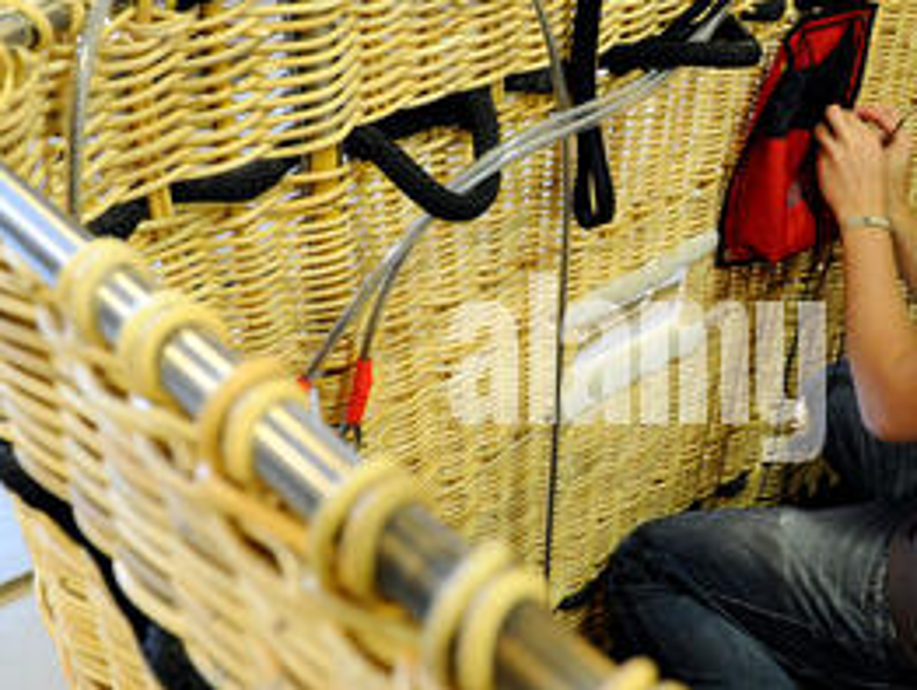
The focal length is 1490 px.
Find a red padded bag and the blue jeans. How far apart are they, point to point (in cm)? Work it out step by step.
Red padded bag: pixel (789, 138), depth ~ 194.7 cm
Blue jeans: pixel (785, 614), depth ~ 184.1 cm
Offset in the image plane ~ 60.9 cm
Depth offset = 194.7 - 184.1 = 10.6 cm
Total distance = sqrt(offset in the image plane**2 + depth offset**2) = sqrt(60.9**2 + 10.6**2) = 61.8 cm
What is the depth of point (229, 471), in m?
0.949
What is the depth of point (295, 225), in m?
1.518
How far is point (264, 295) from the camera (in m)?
1.528
